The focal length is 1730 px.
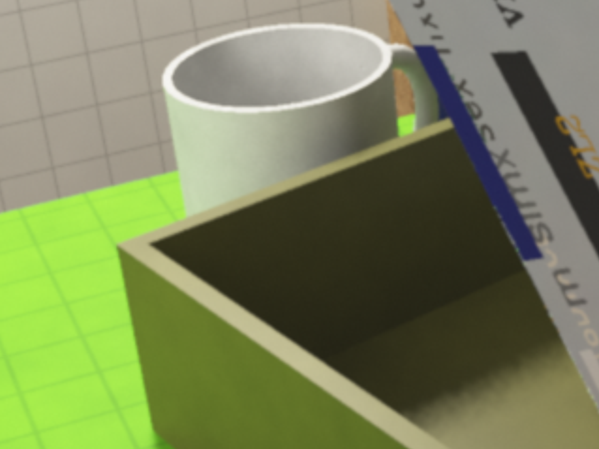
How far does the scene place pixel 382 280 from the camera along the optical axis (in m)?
0.65

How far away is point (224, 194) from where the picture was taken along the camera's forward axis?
65.7 cm

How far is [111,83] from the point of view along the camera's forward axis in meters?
1.88

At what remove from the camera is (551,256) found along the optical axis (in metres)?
0.45

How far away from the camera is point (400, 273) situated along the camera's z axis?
25.74 inches
